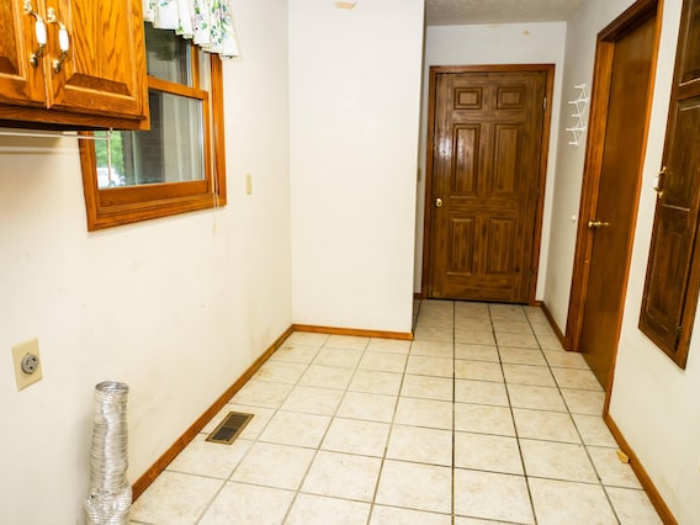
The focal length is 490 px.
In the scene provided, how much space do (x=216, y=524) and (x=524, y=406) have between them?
5.59ft

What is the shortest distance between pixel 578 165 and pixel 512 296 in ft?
4.95

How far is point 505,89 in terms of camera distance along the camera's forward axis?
13.8 ft

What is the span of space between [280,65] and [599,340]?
2.69 m

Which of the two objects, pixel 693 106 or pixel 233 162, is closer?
pixel 693 106

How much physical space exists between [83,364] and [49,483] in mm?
363

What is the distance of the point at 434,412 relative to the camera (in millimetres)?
2600

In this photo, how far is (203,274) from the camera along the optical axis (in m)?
2.36

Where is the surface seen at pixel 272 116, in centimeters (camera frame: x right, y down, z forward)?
(-50, -94, 314)

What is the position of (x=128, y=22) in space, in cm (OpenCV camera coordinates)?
(-54, -59, 120)

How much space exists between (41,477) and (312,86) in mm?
2762

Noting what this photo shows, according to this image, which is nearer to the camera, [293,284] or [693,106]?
[693,106]

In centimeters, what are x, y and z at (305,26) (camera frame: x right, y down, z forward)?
(-31, -161, 332)

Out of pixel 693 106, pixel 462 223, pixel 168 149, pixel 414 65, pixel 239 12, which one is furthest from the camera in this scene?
pixel 462 223

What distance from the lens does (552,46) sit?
13.4 ft

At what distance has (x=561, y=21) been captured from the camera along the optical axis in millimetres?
4015

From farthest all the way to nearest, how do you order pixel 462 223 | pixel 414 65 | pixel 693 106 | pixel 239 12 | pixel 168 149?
pixel 462 223
pixel 414 65
pixel 239 12
pixel 168 149
pixel 693 106

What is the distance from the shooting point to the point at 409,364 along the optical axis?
3.22m

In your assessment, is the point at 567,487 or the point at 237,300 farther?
the point at 237,300

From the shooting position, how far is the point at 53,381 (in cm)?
149

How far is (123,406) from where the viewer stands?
1.55 meters

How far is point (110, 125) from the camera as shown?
48.5 inches

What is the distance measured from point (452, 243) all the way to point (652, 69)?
2.51 m
